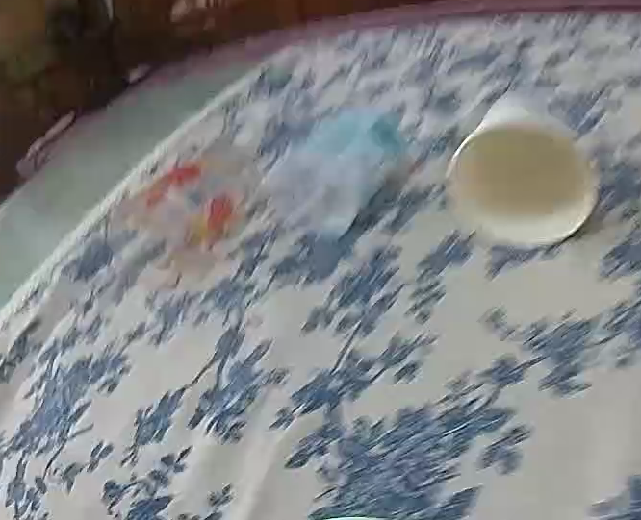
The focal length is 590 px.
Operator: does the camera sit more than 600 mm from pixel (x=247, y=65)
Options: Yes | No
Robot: Yes
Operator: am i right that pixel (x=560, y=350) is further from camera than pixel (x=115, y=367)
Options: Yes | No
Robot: No
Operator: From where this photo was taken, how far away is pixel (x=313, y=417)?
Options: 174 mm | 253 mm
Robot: 253 mm
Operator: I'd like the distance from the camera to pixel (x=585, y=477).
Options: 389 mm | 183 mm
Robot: 183 mm
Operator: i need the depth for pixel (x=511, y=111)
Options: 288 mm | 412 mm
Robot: 288 mm
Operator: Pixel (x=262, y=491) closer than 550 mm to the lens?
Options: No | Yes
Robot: Yes
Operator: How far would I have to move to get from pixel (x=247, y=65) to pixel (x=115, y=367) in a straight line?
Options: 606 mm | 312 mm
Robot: 606 mm
